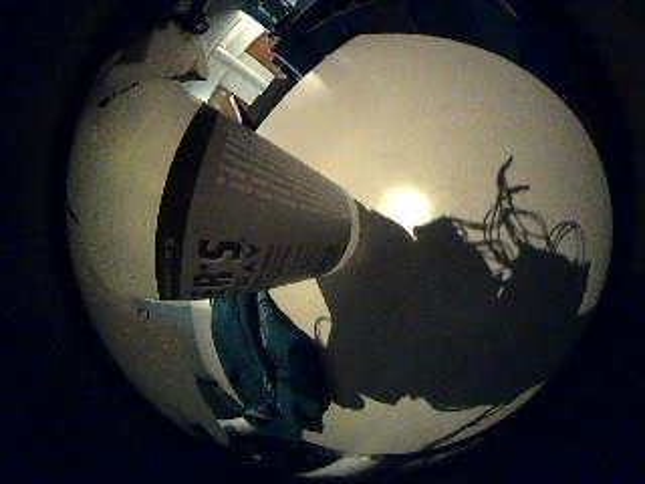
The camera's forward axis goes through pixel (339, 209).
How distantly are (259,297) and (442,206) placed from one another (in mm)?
219

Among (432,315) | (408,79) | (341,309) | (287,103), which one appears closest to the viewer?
(432,315)

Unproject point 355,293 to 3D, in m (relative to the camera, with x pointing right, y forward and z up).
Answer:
(0.011, 0.112, -0.076)

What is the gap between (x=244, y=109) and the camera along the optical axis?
12.082ft

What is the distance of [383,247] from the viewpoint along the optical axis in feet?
0.37

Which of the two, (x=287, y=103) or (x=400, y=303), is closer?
(x=400, y=303)

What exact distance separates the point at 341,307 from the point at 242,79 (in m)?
6.57

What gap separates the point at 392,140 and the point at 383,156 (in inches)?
0.80

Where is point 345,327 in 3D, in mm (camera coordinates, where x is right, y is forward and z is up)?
(3, 105, -108)

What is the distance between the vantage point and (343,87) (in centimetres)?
23.5

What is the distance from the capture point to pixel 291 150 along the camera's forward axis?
251 mm

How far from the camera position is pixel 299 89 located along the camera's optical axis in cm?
37.8

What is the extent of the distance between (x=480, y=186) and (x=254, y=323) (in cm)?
26.2

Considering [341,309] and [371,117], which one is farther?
[371,117]

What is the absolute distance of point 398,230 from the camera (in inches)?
4.42

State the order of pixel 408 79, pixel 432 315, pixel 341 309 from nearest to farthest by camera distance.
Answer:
pixel 432 315, pixel 341 309, pixel 408 79

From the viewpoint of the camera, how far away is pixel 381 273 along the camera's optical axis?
10.7 centimetres

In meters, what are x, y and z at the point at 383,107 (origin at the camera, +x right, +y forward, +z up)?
(0.051, 0.164, 0.114)

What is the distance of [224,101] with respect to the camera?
155.35 inches

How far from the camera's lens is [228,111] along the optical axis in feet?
13.73

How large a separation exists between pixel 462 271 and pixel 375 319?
0.07m

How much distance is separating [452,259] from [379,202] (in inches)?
2.84

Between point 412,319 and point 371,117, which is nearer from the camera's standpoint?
point 412,319
